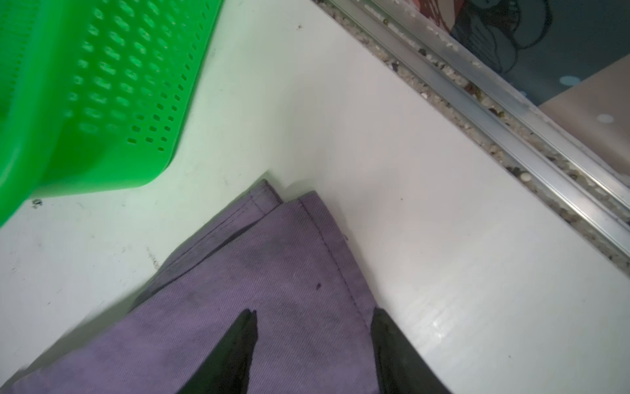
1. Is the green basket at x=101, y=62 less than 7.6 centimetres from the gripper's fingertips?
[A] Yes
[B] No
[B]
